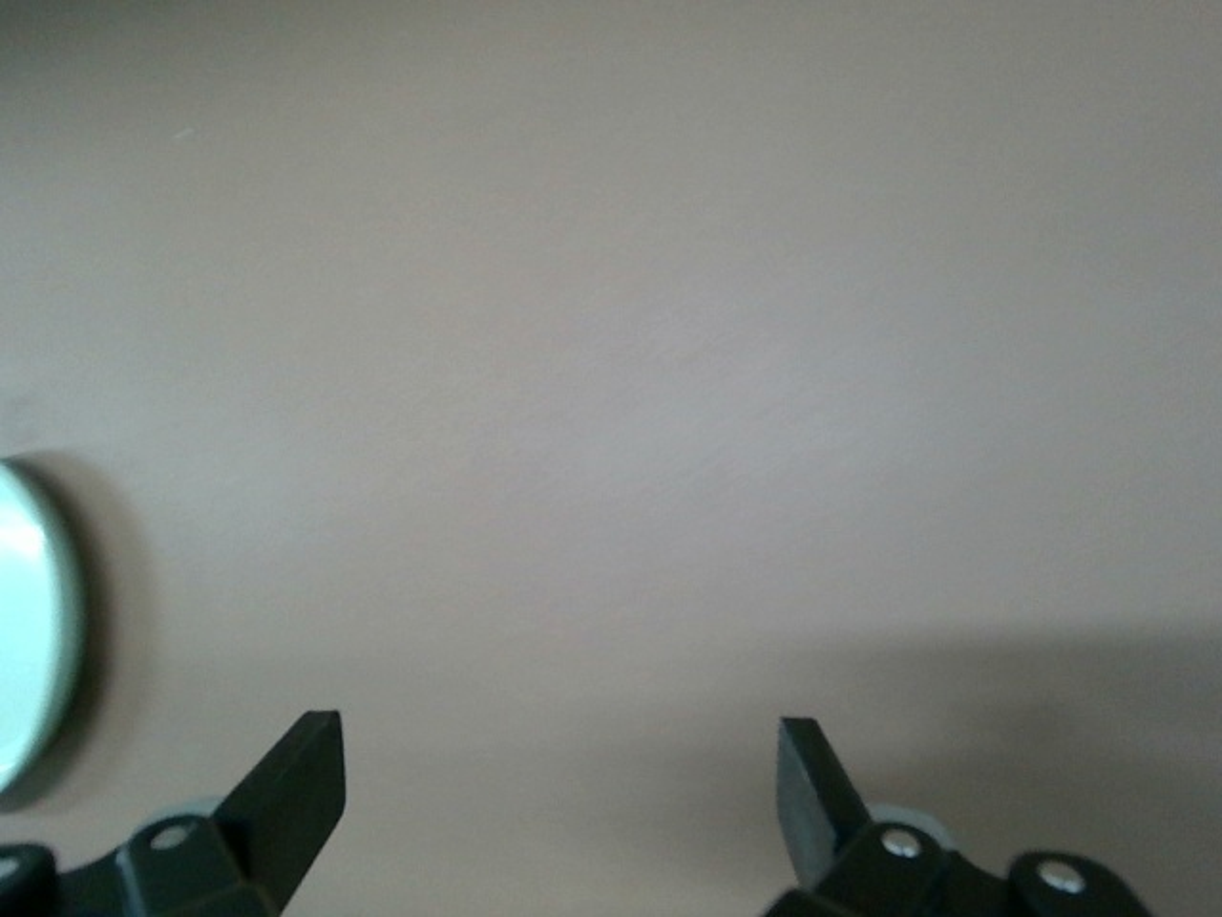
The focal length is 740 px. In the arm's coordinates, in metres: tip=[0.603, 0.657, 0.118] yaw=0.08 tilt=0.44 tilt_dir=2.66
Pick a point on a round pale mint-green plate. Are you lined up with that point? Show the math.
Round pale mint-green plate: pixel (41, 574)
Where the gripper would land: (703, 655)
Offset right in the image ≈ -0.352 m
Offset up in the image ≈ 0.030 m
Image right, in the arm's axes = (cos(yaw), sin(yaw)) = (cos(0.08), sin(0.08)) = (0.997, 0.080)
Image up, in the arm's axes = (-sin(yaw), cos(yaw)) = (-0.080, 0.997)
Move = offset right × image right + offset up × image up = -0.352 × (0.997, 0.080) + 0.030 × (-0.080, 0.997) = (-0.353, 0.002) m
Goal = tip + move = (0.603, 0.657) + (-0.353, 0.002) = (0.250, 0.659) m
Distance to move = √((-0.353)² + 0.002²) = 0.353 m
Lined up (within 0.02 m)? 0.353 ≥ 0.02, so no
